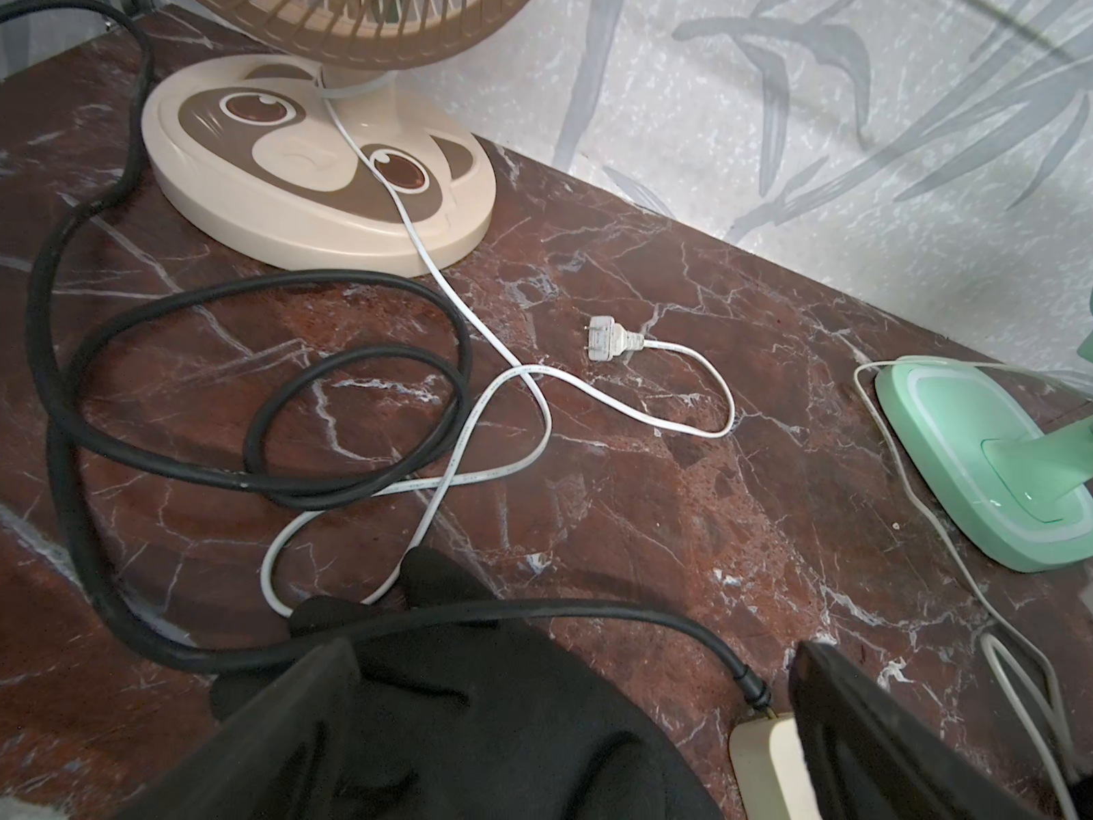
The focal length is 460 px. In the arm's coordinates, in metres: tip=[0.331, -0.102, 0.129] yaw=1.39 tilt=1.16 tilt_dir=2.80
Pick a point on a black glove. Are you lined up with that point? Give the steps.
Black glove: pixel (473, 708)
Spot straight below the gripper: (475, 724)
Gap right in the image ≈ -0.001 m
Gap up in the image ≈ 0.005 m
Image right, in the arm's axes = (cos(yaw), sin(yaw)) = (cos(1.39), sin(1.39)) = (0.180, 0.984)
Image up, in the arm's axes = (-sin(yaw), cos(yaw)) = (-0.984, 0.180)
Move = gap right × image right + gap up × image up = -0.001 × (0.180, 0.984) + 0.005 × (-0.984, 0.180) = (-0.005, 0.000) m
Target = tip + move = (0.331, -0.102) + (-0.005, 0.000) = (0.326, -0.102) m
Distance to move = √((-0.005)² + 0.000²) = 0.005 m
Lined up (within 0.02 m)? 0.005 < 0.02, so yes
